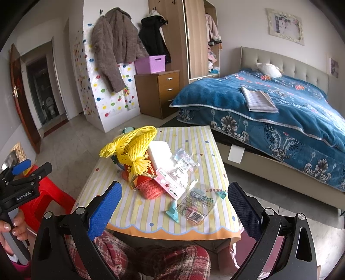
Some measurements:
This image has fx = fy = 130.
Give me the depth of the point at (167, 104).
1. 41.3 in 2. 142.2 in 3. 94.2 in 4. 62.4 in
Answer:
4. 62.4 in
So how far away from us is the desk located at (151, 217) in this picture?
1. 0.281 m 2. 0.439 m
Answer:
1. 0.281 m
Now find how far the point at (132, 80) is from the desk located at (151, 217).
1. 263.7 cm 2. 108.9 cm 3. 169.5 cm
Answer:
3. 169.5 cm
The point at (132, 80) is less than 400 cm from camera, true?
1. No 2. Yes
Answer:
2. Yes
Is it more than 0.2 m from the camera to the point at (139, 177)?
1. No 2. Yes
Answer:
2. Yes
